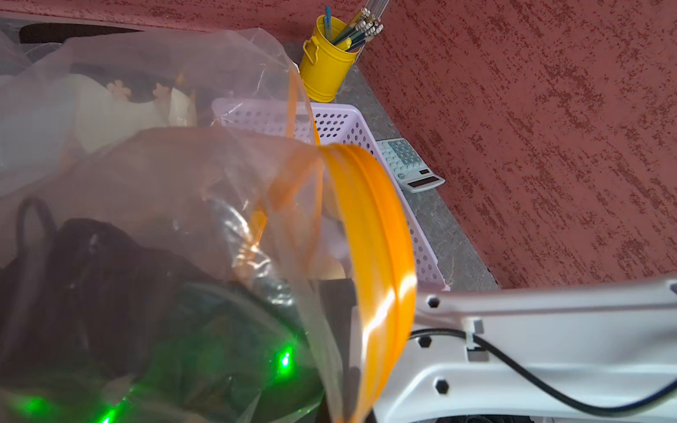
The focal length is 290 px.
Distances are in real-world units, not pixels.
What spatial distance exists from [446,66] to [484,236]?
38.0cm

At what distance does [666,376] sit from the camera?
0.347 feet

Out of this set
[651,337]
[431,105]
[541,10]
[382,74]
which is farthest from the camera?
[382,74]

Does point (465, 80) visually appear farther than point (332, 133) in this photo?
Yes

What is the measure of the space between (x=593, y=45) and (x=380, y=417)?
634 mm

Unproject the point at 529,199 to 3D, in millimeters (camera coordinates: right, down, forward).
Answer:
(400, -23, 598)

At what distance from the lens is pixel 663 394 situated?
104 millimetres

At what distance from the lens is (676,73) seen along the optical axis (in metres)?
0.417

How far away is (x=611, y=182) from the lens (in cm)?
49.7

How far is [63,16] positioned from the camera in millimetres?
448

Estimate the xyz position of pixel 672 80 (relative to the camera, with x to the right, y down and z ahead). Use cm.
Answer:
(49.6, -18.1, 42.1)

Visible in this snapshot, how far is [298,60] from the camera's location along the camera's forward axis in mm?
655

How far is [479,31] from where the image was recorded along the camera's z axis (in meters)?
0.595

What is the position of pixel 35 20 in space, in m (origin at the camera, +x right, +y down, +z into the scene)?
(-0.413, -0.243, 0.411)

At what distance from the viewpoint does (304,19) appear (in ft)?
2.205

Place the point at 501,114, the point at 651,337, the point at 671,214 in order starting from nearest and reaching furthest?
1. the point at 651,337
2. the point at 671,214
3. the point at 501,114

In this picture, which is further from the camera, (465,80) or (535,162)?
(465,80)

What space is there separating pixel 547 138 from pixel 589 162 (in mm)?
78

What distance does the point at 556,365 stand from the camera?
0.117 metres

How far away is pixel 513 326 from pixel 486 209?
0.606 m

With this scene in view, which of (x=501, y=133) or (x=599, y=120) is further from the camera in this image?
(x=501, y=133)

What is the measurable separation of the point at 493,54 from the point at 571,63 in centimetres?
13.7

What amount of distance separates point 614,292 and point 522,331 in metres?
0.055
